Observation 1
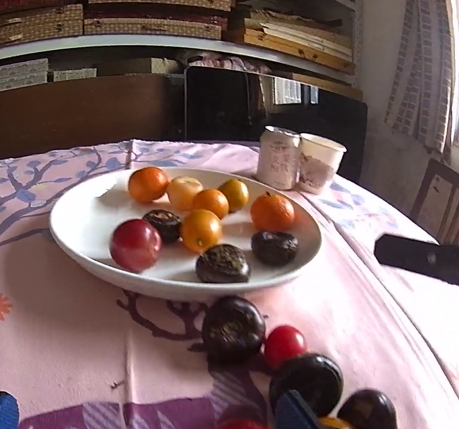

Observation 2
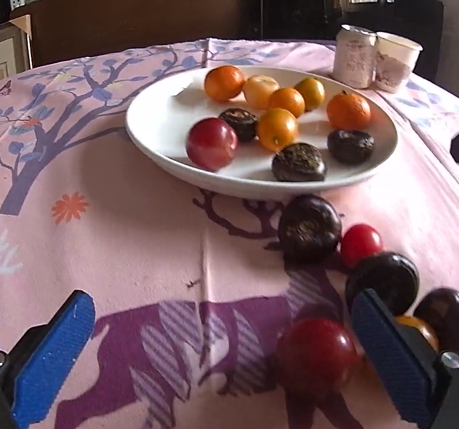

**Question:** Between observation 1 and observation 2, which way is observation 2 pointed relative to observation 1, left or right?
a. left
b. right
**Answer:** a

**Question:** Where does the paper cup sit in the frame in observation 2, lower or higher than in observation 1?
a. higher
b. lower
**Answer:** a

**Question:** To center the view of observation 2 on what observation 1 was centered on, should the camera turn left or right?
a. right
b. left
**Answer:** a

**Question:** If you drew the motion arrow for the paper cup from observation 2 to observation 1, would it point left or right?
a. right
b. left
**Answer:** b

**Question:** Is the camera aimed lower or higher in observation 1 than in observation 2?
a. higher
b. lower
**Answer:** a

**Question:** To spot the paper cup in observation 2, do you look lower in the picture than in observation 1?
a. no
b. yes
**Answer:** a

